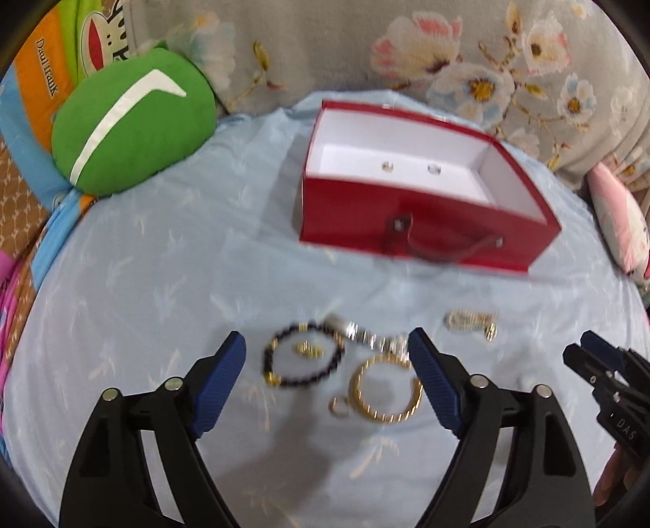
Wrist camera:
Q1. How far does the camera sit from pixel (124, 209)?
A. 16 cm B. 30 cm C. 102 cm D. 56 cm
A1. B

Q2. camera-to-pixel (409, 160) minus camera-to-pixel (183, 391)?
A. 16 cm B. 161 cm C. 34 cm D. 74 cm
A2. C

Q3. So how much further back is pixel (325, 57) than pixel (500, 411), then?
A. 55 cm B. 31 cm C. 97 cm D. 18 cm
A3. B

